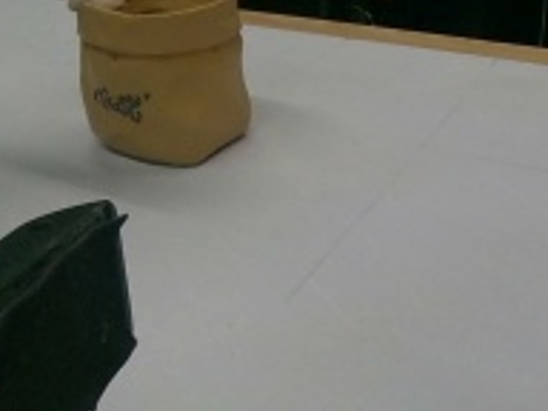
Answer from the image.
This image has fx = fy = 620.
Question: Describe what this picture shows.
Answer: A tan sack-like container with dark markings stands on a pale tabletop, with a dark green object at the lower left edge.

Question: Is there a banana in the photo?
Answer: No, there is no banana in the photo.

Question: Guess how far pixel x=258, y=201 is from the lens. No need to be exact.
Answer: 29cm

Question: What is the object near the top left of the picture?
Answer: It is a tan, sack-shaped pot with a folded rim and a dark printed design.

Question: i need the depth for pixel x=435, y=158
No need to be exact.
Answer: 31cm

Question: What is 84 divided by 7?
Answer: 12

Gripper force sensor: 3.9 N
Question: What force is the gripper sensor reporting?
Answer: 3.9 N

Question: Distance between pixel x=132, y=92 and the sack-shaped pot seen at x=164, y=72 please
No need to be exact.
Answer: 2cm

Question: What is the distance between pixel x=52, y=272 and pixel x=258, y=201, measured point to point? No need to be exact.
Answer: 22cm

